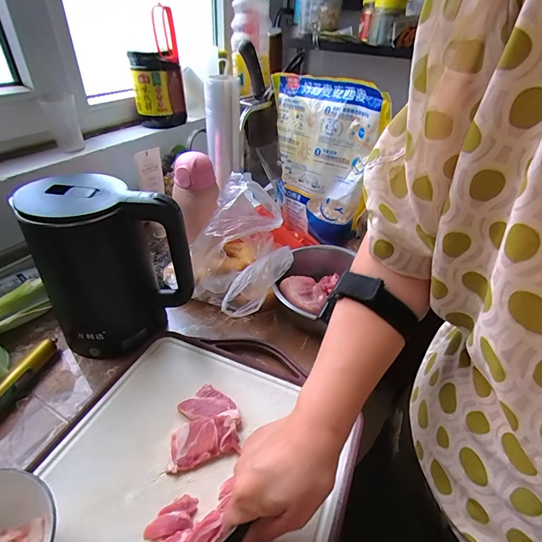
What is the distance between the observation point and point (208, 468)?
352 millimetres

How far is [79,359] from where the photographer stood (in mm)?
471

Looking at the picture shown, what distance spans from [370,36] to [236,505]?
964mm

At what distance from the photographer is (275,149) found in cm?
84.9

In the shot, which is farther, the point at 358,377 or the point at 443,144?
the point at 358,377

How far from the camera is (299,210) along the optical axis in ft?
2.255

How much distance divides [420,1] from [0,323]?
3.256 feet

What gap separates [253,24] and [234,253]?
67.5 cm

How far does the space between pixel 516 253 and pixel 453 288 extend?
3.01 inches

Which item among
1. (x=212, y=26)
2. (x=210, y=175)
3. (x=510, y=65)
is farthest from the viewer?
(x=212, y=26)

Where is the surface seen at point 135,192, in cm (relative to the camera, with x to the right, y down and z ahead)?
(-16.0, -9.2, 40.3)

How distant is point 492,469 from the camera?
0.256 meters

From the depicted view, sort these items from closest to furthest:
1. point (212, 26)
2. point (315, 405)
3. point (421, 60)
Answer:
point (421, 60), point (315, 405), point (212, 26)

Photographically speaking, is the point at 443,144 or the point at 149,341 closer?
the point at 443,144

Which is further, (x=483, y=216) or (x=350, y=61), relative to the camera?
(x=350, y=61)

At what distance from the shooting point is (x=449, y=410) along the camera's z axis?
29.8 cm

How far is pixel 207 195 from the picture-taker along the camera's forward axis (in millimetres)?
570

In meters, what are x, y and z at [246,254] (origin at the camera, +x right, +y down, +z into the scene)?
(-0.043, -0.028, 0.594)

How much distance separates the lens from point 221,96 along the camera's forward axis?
561 millimetres

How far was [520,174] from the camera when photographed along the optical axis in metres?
0.191

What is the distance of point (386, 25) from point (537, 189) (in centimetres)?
80.4

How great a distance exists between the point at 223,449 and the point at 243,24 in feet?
3.170

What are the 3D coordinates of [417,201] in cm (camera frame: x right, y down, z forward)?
(10.3, -4.9, 24.1)
